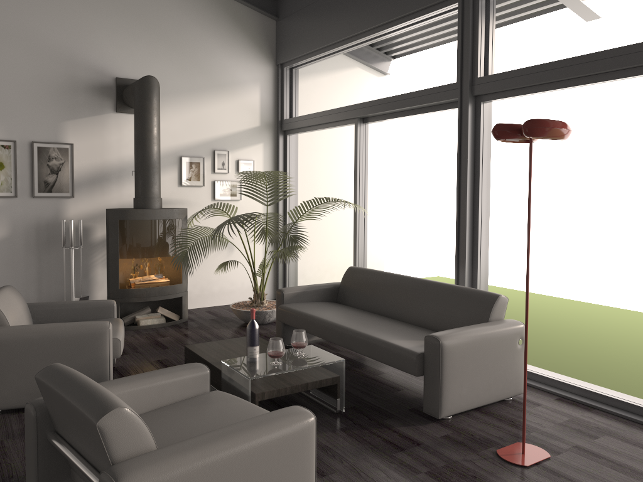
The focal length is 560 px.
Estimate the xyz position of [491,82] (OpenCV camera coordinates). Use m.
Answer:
(1.34, -1.08, 4.39)

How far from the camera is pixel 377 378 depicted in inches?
168

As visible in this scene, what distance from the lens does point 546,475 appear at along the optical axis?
2803 millimetres

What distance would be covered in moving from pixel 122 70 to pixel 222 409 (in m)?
4.76

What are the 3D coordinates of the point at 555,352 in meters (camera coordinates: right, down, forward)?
(2.10, 1.19, 4.99)

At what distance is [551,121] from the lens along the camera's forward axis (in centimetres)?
277

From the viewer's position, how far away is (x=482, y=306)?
12.9ft

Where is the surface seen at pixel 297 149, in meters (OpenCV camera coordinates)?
(-0.32, -0.93, 7.36)

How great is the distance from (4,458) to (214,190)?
4.24 m

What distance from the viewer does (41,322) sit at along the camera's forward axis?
4271 mm

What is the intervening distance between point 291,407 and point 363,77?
6.45 m

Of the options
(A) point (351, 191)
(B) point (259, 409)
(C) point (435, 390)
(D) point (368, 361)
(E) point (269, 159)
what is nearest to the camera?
(B) point (259, 409)

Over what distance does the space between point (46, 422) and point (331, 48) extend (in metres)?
4.97

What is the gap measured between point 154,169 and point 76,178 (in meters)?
0.92

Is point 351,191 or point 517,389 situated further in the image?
point 351,191

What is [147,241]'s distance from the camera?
570 cm

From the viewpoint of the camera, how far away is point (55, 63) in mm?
5815

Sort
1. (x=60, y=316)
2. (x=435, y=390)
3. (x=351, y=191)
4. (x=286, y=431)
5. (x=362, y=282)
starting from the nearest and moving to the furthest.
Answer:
(x=286, y=431) < (x=435, y=390) < (x=60, y=316) < (x=362, y=282) < (x=351, y=191)

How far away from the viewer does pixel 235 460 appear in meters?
1.95

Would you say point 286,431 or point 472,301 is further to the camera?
point 472,301

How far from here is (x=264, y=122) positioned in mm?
7182

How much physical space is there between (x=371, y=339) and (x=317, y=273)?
3888 millimetres

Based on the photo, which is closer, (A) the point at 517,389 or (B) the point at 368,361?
(A) the point at 517,389
